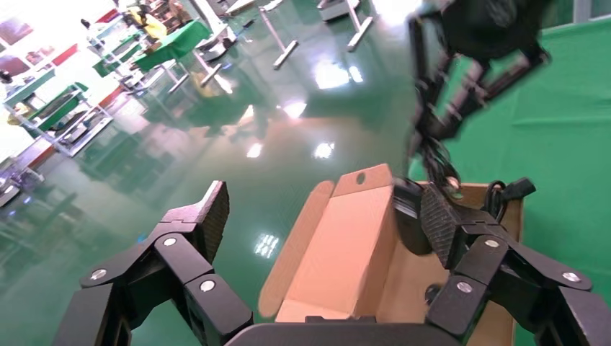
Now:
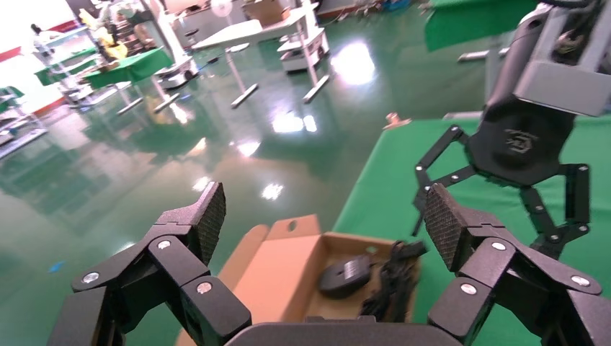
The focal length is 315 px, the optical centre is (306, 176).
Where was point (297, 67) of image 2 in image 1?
[337, 13]
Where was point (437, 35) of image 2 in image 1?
out of view
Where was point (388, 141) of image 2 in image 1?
[458, 72]
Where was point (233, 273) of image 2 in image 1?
[304, 233]
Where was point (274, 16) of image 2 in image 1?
out of view
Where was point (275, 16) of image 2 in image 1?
out of view
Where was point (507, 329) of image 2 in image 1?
out of view
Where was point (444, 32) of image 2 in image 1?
out of view
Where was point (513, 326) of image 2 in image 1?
out of view
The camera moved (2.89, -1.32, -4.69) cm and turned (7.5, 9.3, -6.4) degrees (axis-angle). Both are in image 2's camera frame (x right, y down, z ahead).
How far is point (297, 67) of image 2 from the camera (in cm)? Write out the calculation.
Match in image 1: (337, 13)
Lens distortion: small
With the camera's turn undone = (337, 13) rotated by (-7.5, -9.3, 6.4) degrees = (300, 64)
Parallax in x = 300 - 297 = 3 px, too small to triangulate
Estimated depth ≈ 402.5 cm
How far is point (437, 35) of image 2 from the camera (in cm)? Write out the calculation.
Match in image 1: out of view, so can't triangulate
Estimated depth ≈ 166.8 cm
